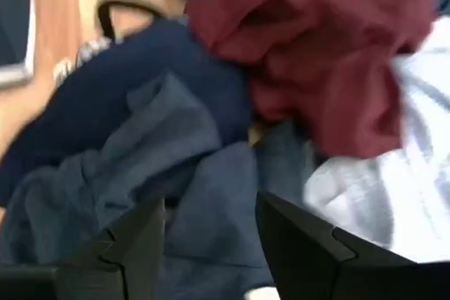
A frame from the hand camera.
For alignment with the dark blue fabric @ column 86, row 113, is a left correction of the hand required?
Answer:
Yes.
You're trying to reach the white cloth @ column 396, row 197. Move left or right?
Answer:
The answer is right.
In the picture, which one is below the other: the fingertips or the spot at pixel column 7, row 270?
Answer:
The spot at pixel column 7, row 270 appears below the fingertips in the picture.
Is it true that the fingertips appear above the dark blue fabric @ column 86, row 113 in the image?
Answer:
No.
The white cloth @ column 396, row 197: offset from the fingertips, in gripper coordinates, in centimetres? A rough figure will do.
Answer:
It's 13cm right, 4cm down and 8cm forward.
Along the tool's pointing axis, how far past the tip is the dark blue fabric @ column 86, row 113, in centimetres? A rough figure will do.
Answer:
11cm forward.
